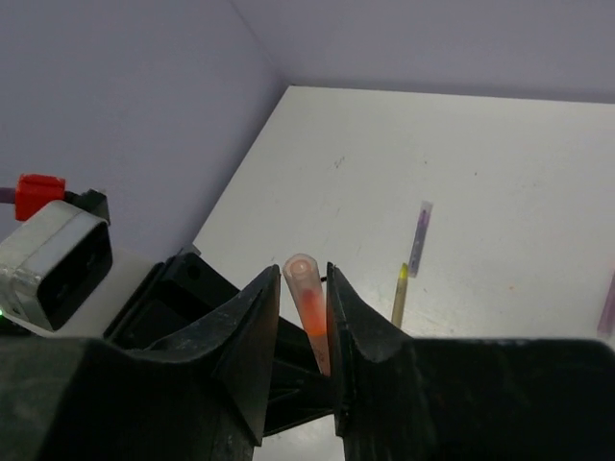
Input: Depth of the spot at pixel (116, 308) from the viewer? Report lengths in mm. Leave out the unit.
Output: 185
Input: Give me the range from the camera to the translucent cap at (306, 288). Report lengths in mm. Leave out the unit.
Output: 147
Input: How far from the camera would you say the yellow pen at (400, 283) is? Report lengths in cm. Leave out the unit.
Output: 54.0
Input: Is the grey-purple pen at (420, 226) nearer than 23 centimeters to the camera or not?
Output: no
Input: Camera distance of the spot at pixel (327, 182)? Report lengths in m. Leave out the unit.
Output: 0.697
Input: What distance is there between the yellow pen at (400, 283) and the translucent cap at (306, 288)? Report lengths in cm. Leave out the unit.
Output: 41.5
